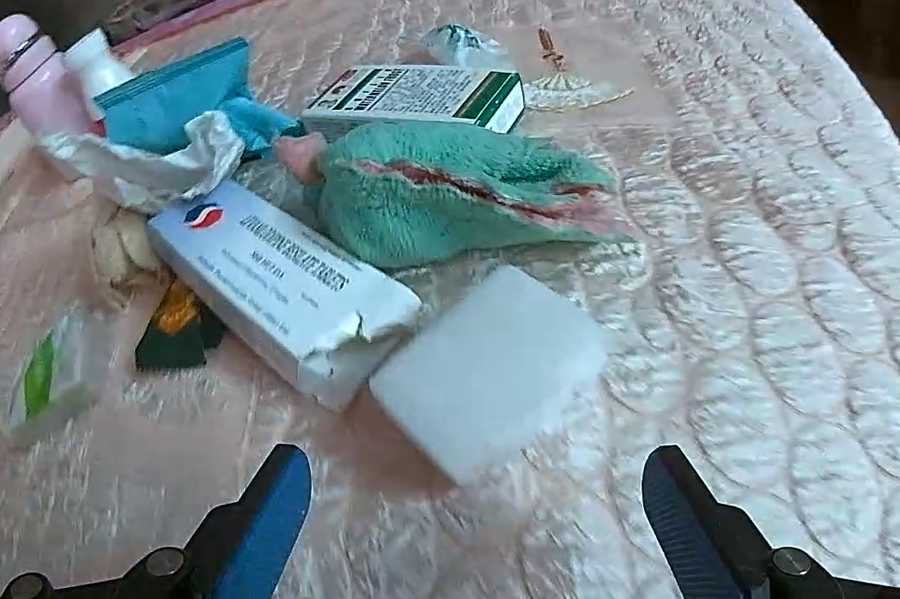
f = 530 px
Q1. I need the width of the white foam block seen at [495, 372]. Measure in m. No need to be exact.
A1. It measures about 0.06m.

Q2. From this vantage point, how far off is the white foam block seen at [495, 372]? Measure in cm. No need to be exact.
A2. Its depth is about 14cm.

